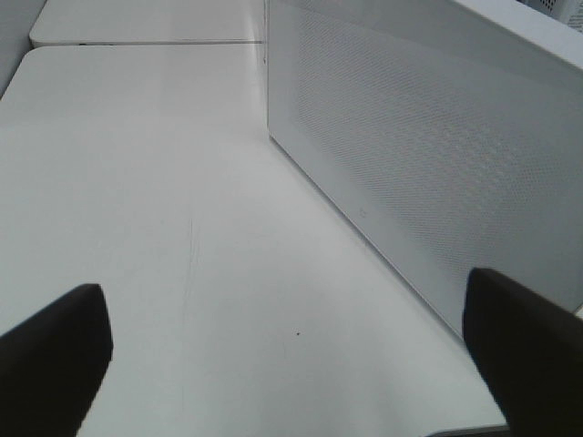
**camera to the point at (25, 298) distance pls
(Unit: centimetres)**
The depth is 39.5 cm.

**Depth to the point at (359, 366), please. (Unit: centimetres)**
Roughly 36.2 cm.

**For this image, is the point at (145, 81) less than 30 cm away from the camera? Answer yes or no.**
No

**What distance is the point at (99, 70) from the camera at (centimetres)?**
Estimated at 63.5 cm.

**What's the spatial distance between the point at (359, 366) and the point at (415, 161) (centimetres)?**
About 16.9 cm, straight-line.

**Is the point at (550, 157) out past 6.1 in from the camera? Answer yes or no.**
Yes

